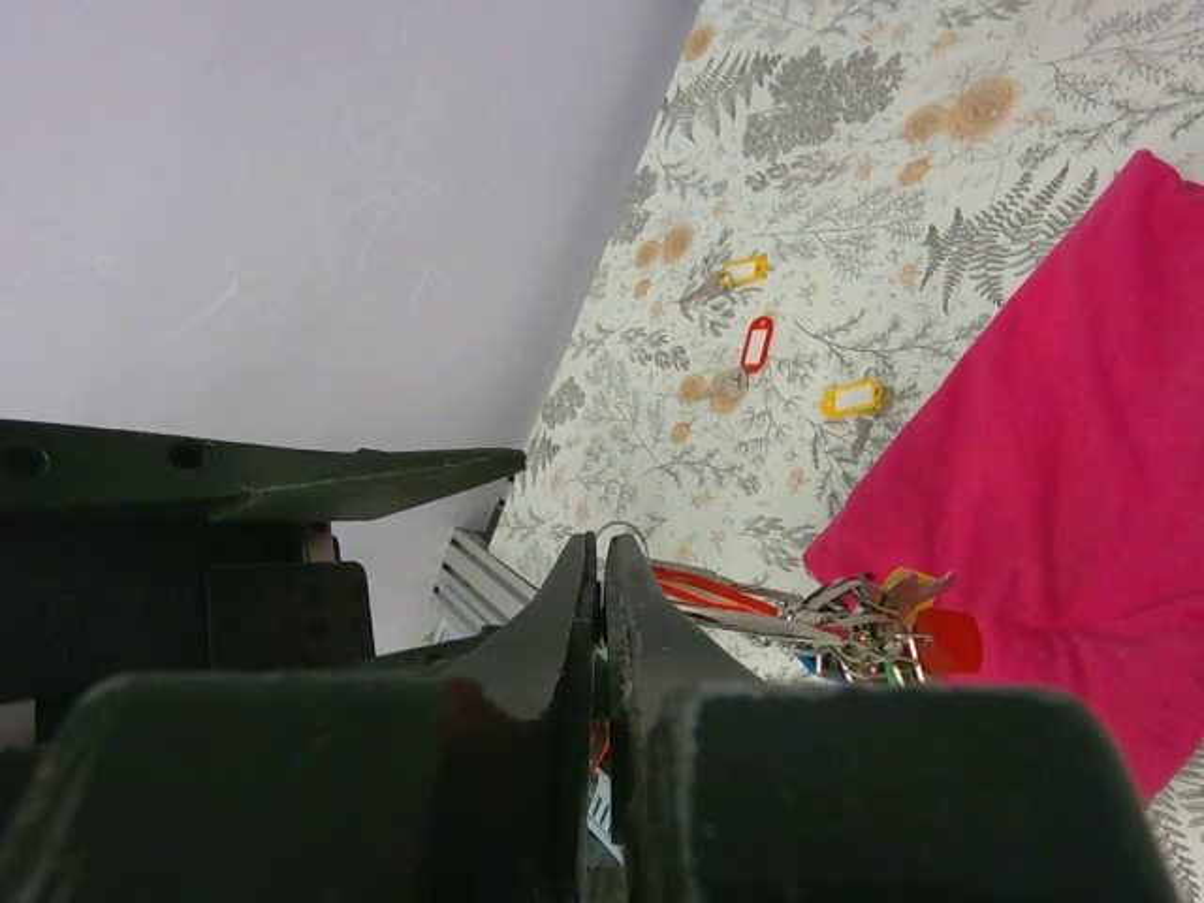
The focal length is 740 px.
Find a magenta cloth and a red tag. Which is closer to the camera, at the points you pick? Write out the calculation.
Magenta cloth: at (1043, 480), depth ≈ 39.3 cm
Red tag: at (759, 337), depth ≈ 59.1 cm
Depths: 39.3 < 59.1
Answer: magenta cloth
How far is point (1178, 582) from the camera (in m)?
0.336
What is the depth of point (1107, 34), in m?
0.448
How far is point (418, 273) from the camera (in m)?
0.750
